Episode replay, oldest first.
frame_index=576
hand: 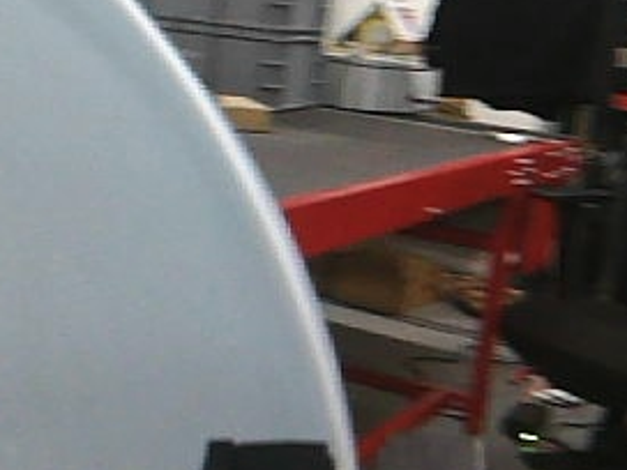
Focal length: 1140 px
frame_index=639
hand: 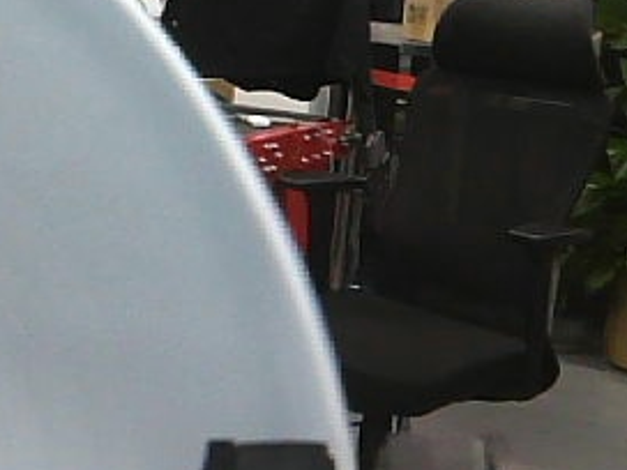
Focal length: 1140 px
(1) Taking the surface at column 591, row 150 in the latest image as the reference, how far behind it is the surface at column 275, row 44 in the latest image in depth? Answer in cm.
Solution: The surface at column 275, row 44 in the latest image sits 39.6 cm further back.
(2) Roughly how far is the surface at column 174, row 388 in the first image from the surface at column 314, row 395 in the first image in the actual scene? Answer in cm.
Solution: It's about 2.5 cm.
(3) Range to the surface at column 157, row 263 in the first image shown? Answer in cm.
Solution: Its depth is about 13.6 cm.
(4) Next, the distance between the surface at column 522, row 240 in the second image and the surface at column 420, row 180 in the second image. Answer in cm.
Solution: About 38.5 cm, straight-line.
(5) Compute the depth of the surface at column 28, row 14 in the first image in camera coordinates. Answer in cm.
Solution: 13.7 cm or so.
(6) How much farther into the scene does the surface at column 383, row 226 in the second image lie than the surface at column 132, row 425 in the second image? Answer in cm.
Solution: 225.3 cm, approximately.
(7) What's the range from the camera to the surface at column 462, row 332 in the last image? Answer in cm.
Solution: Roughly 221.4 cm from the viewpoint.
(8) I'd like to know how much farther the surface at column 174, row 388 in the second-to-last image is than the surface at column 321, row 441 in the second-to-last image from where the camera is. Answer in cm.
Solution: Around 2.3 cm, I think.
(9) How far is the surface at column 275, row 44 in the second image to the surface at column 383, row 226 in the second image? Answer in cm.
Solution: ~51.1 cm
